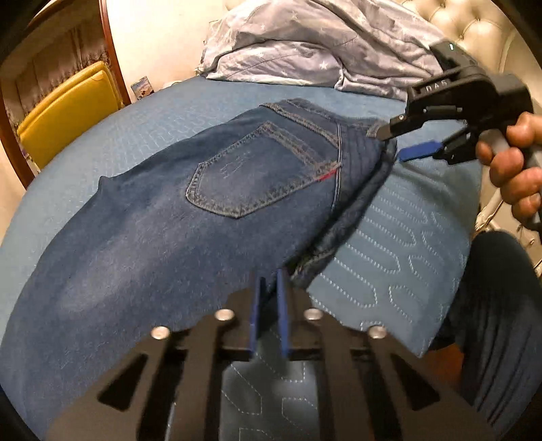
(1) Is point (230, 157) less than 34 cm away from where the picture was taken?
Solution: Yes
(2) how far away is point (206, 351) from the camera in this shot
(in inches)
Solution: 2.3 in
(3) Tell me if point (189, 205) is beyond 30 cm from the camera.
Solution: No
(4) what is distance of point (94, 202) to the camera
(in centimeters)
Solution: 22.9 cm
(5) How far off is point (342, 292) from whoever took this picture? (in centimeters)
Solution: 13.7 cm
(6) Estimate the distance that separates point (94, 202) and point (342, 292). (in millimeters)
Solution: 333 mm
